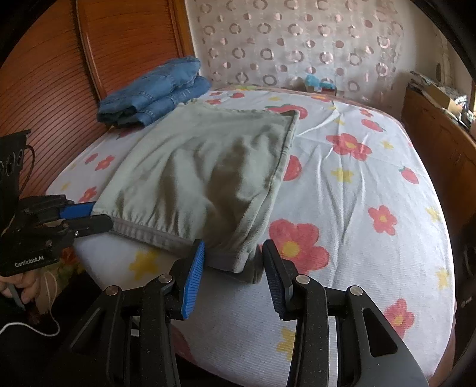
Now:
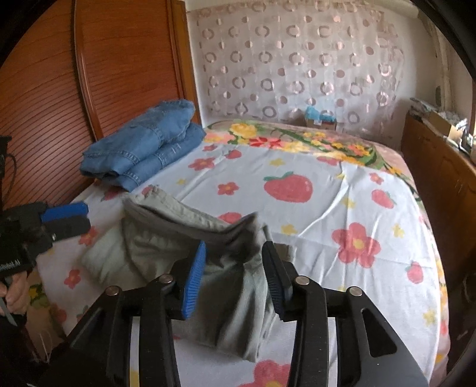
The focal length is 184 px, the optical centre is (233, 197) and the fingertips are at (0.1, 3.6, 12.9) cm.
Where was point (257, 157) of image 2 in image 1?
[257, 96]
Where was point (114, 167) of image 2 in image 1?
[133, 103]
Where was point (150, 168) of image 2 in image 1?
[164, 106]
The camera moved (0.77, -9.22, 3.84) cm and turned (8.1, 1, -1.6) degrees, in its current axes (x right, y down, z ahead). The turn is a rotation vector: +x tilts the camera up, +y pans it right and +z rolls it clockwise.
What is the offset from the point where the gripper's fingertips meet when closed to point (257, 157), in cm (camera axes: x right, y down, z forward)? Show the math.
Same point in image 1: (257, 96)
Lens distortion: too large to triangulate
Depth ≈ 35.6 cm
Right of the camera ≈ 4.8 cm
Down from the camera ≈ -7.8 cm
From the fingertips = (right, down, depth) - fingertips = (4.8, -7.8, 35.6) - (0.1, 3.6, 12.9) = (4.7, -11.4, 22.7) cm
Between the fingers? no
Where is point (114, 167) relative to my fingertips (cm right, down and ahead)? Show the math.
Same point in image 1: (133, 103)
Lens distortion: too large to triangulate
Depth ≈ 25.9 cm
Right of the camera ≈ -19.9 cm
Down from the camera ≈ -5.0 cm
From the fingertips = (right, down, depth) - fingertips = (-19.9, -5.0, 25.9) - (0.1, 3.6, 12.9) = (-20.0, -8.6, 13.0) cm
Between the fingers? no
